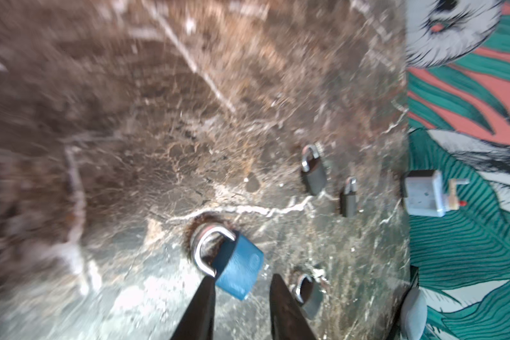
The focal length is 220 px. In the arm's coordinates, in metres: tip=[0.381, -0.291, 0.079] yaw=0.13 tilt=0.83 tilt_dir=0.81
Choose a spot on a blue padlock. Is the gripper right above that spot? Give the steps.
Blue padlock: at (238, 270)
Where the gripper would land: (176, 248)
Offset right in the image ≈ 0.041 m
Offset up in the image ≈ -0.020 m
Image right, in the arm's axes = (cos(yaw), sin(yaw)) = (cos(0.13), sin(0.13)) = (0.992, 0.130)
Image up, in the arm's axes = (-sin(yaw), cos(yaw)) = (-0.130, 0.992)
Move = offset right × image right + offset up × image up = 0.041 × (0.992, 0.130) + (-0.020) × (-0.130, 0.992) = (0.043, -0.015) m
New position = tip + move = (0.381, -0.291) + (0.043, -0.015) = (0.424, -0.306) m
Length of the move = √(0.043² + (-0.015)²) = 0.046 m
Lined up (within 0.02 m)? 0.046 ≥ 0.02, so no
